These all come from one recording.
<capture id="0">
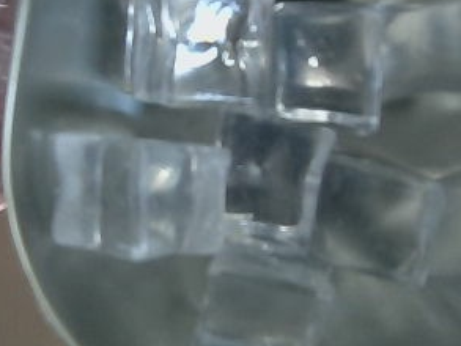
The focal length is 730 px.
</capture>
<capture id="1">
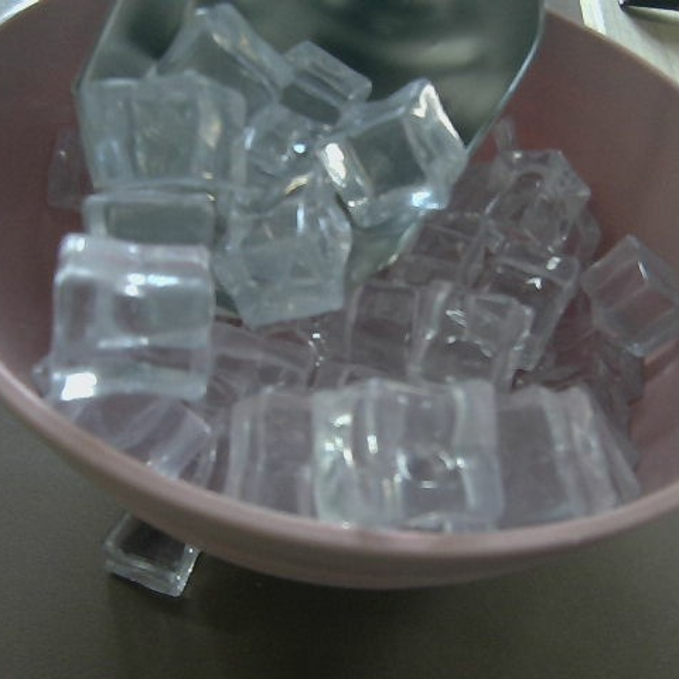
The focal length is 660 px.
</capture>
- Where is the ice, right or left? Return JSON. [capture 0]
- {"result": "left"}
